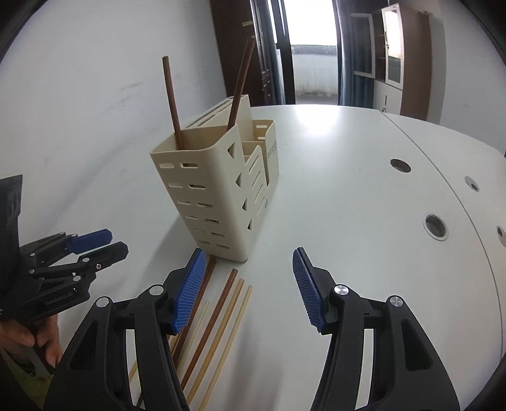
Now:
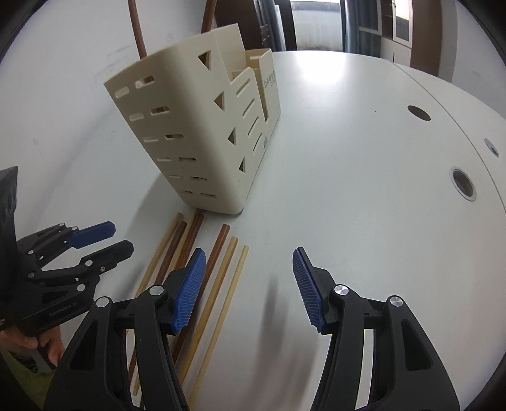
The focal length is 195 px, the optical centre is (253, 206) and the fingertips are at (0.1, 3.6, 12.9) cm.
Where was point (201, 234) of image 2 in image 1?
[214, 276]
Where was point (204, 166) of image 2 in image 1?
[223, 226]
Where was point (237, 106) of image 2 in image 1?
[248, 181]
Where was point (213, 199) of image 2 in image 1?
[227, 249]
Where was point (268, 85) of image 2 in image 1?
[271, 155]
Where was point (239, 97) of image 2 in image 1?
[250, 173]
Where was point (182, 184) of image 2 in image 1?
[202, 236]
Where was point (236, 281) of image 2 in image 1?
[242, 312]
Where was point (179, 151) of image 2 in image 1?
[206, 215]
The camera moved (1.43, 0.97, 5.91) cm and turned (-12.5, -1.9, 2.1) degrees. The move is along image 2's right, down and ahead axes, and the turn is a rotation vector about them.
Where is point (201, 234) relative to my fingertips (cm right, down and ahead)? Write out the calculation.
Match in image 1: (214, 276)
Lens distortion: small
Without the rotation = (214, 276) rotated by (12.5, 1.9, -2.1) degrees = (224, 232)
Shift in x = 224 - 201 = 23 px
Pixels from centre = 224 - 253 = -29 px
Depth = (focal length * move right - pixels from centre * move ahead) / shift = (195 * 1.43 - (-29) * 5.91) / 23 = (278.85 - (-171.39)) / 23 = 450.24 / 23 = 19.6 cm
Right of the camera ~ -5.4 cm
Down from the camera ~ 2.9 cm
Offset = (right, down, depth) - fingertips = (-5.4, 2.9, 19.6) - (0.1, 3.6, 12.9) = (-5.5, -0.7, 6.7) cm
Between the fingers? no
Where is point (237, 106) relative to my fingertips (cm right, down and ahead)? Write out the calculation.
Match in image 1: (248, 181)
Lens distortion: too large to triangulate
Depth ~ 15.3 cm
Right of the camera ~ -1.5 cm
Down from the camera ~ -8.7 cm
Offset = (right, down, depth) - fingertips = (-1.5, -8.7, 15.3) - (0.1, 3.6, 12.9) = (-1.6, -12.3, 2.4) cm
Between the fingers? no
